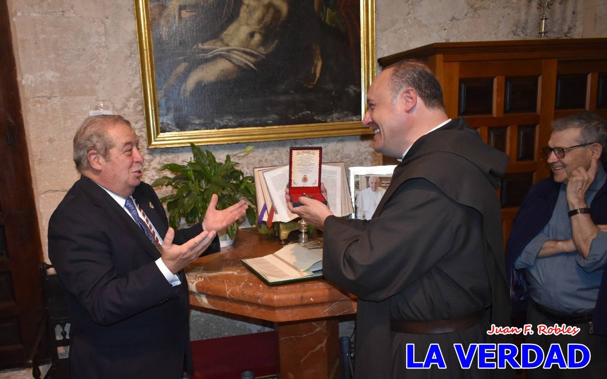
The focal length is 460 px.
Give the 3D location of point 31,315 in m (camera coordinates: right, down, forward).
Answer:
(-2.04, 0.95, 3.47)

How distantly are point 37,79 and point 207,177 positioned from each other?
1.49 m

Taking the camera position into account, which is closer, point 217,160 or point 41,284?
point 41,284

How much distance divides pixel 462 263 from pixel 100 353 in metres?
1.61

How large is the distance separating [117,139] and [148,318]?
0.85m

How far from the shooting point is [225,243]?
3.18 metres

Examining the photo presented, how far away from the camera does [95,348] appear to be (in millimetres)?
2061

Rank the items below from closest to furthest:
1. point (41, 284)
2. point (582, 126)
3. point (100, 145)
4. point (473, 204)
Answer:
point (473, 204) → point (100, 145) → point (582, 126) → point (41, 284)

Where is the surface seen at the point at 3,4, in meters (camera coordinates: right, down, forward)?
(-2.03, -1.25, 3.12)

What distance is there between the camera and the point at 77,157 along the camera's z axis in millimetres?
2150

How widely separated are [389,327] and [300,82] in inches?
90.4

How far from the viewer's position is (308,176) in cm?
282

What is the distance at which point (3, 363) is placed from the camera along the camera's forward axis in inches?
135

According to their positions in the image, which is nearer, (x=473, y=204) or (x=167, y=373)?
(x=473, y=204)

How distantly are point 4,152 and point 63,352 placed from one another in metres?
1.64

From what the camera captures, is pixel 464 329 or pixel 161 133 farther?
pixel 161 133

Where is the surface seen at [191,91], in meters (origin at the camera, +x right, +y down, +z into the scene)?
(-0.85, -0.75, 3.50)

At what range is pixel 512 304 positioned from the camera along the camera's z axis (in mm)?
3086

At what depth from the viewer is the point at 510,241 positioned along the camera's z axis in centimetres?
279

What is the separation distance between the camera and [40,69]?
3.29 meters

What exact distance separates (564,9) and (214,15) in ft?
10.1

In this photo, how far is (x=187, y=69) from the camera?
136 inches

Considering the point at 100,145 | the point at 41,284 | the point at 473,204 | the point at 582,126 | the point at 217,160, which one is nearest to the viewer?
the point at 473,204
